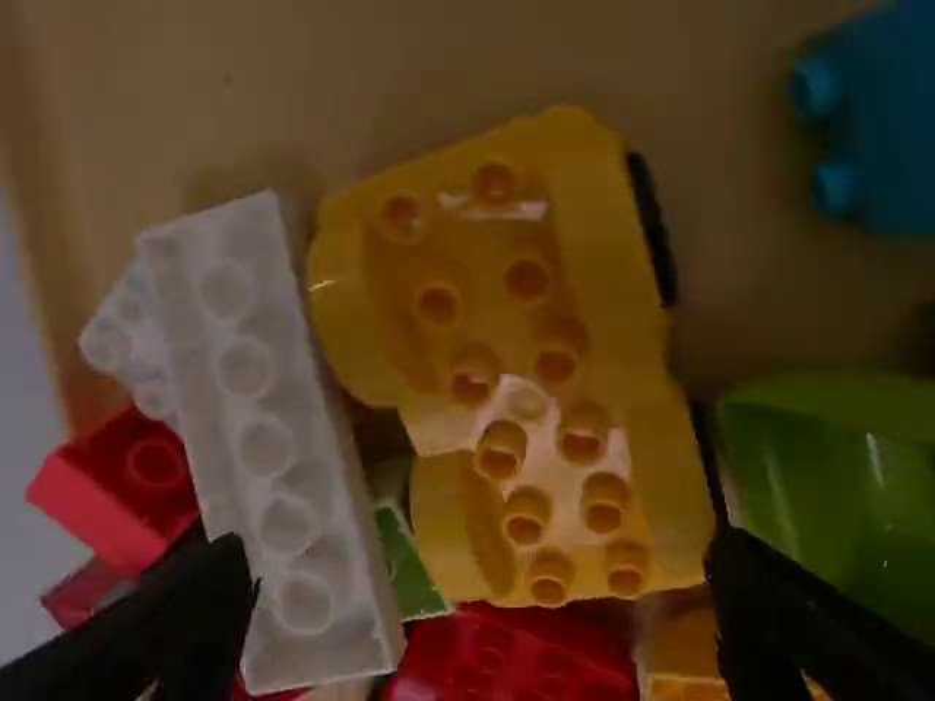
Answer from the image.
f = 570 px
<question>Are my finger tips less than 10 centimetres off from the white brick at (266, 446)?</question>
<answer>yes</answer>
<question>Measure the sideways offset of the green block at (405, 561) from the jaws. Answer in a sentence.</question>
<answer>With respect to the gripper tips, the lateral displacement of the green block at (405, 561) is 1.6 centimetres to the left.</answer>
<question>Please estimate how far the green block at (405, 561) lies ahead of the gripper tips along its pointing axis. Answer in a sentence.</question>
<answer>The fingertips would draw even with the green block at (405, 561) after a forward move of 1.6 centimetres.</answer>
